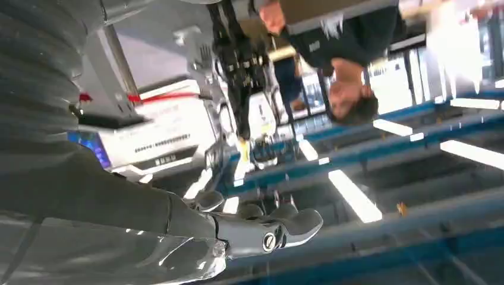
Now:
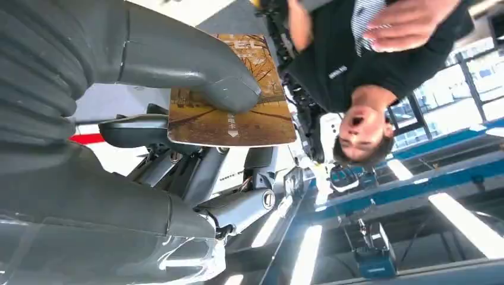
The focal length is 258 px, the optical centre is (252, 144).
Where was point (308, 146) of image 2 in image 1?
[236, 124]
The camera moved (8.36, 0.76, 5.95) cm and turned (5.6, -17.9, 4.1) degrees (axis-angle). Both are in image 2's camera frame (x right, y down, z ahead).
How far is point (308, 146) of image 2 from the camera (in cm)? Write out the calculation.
In image 1: (236, 124)
Lens distortion: small
Corrected for the turn = (236, 124) rotated by (-5.6, 17.9, -4.1) degrees = (317, 147)
Disparity in x = 317 - 308 = 9 px, too small to triangulate
Depth ≈ 201.9 cm
